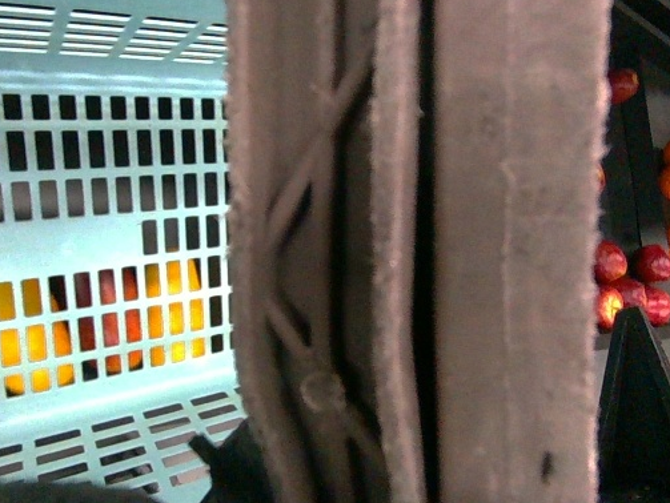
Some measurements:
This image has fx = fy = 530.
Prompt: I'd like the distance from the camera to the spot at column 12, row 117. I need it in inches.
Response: 10.6

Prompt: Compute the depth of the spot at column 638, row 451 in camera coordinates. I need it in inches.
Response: 8.4

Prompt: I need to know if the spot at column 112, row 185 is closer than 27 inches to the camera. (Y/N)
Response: Y.

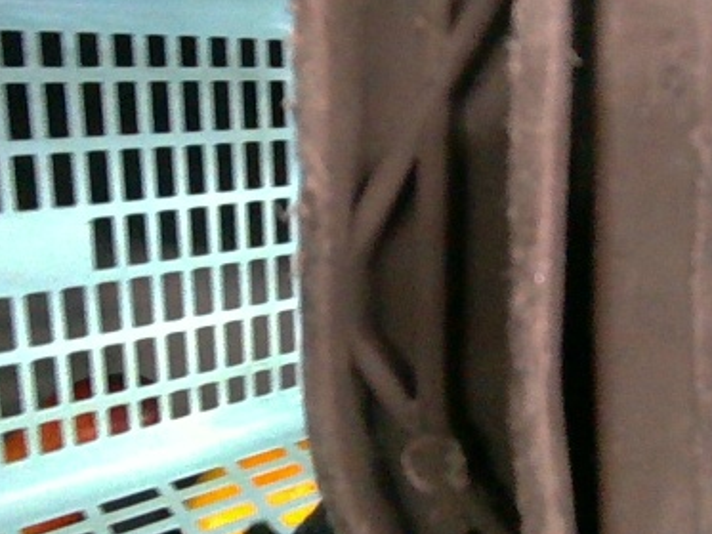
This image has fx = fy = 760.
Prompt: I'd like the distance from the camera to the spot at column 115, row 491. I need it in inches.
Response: 12.6

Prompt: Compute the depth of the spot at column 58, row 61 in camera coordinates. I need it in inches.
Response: 11.7

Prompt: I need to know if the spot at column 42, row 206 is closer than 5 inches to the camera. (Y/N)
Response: N.

